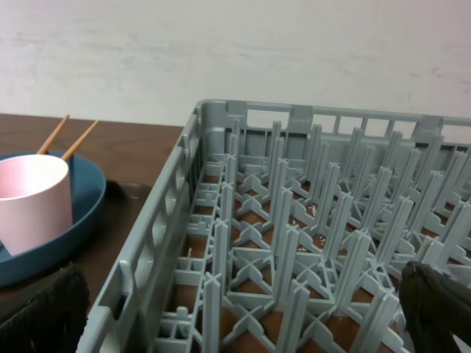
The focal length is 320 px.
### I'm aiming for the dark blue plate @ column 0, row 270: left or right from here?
left

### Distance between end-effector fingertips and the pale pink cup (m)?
approx. 0.296 m

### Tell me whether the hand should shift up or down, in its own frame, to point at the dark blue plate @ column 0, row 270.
down

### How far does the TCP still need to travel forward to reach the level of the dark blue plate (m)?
approx. 0.122 m

